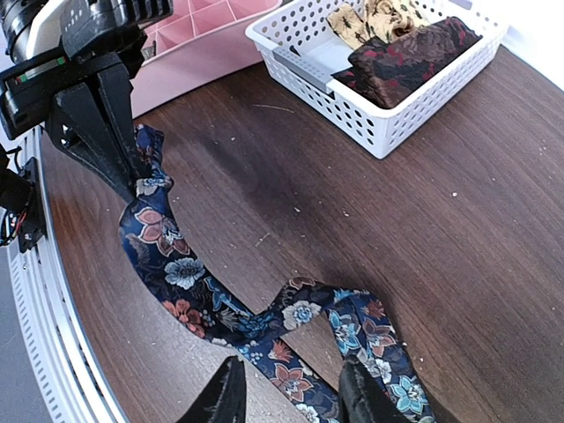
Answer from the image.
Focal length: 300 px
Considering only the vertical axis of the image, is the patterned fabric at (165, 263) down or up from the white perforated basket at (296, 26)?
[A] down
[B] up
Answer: A
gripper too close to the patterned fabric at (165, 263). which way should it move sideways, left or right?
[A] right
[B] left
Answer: A
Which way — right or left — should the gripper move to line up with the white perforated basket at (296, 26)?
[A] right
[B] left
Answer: A
